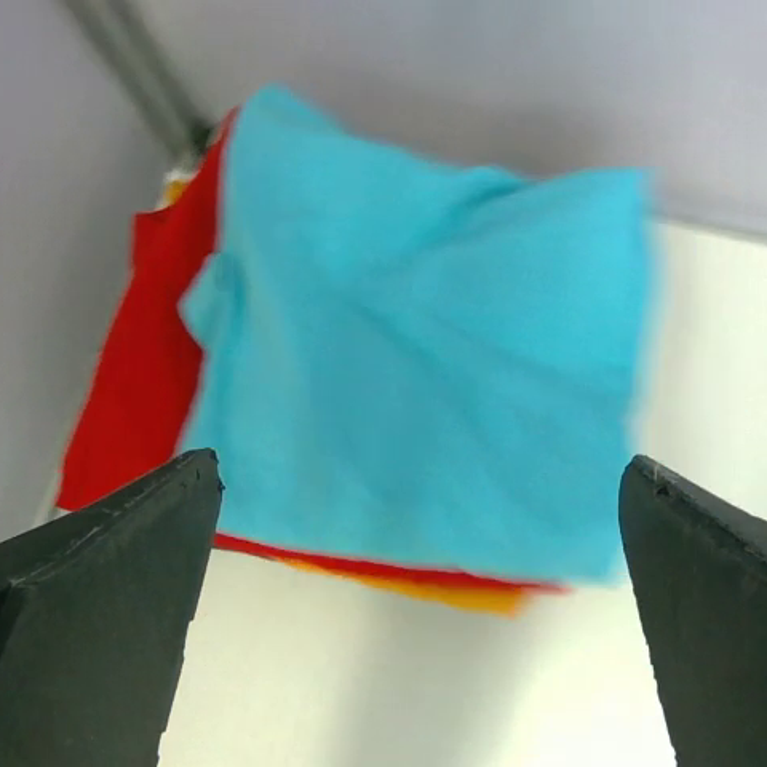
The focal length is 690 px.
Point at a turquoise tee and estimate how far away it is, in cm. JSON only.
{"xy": [409, 384], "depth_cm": 33.7}
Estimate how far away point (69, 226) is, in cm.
46.2
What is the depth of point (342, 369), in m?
0.343
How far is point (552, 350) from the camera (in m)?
0.332
